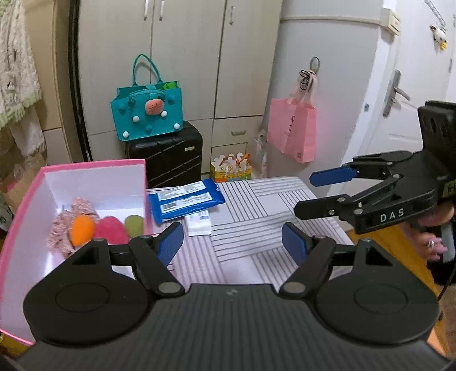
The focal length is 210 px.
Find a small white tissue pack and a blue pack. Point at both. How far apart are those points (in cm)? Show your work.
Small white tissue pack: at (199, 224), depth ≈ 34.0 cm
Blue pack: at (185, 201), depth ≈ 35.4 cm
Gap across the image ≈ 4.4 cm
Depth gap = 35.4 − 34.0 = 1.4 cm
Straight-line distance = √(gap across the image² + depth gap²) = √(4.4² + 1.4²) = 4.6 cm
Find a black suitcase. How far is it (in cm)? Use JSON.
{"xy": [168, 159], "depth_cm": 90.9}
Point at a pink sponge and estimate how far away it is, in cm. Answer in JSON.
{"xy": [111, 229], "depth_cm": 27.5}
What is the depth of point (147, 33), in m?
0.729
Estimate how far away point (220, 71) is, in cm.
100.2
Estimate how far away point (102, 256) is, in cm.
6.8
